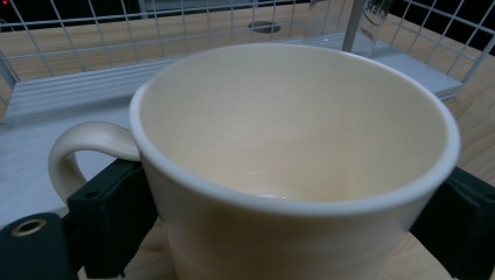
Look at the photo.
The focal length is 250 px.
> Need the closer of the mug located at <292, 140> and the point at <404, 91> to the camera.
point at <404, 91>
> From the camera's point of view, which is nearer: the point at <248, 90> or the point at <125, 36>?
point at <248, 90>
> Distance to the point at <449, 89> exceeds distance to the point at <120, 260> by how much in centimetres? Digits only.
17.9
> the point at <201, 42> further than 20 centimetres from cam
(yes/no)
Yes
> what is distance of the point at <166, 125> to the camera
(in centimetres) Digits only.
8.8
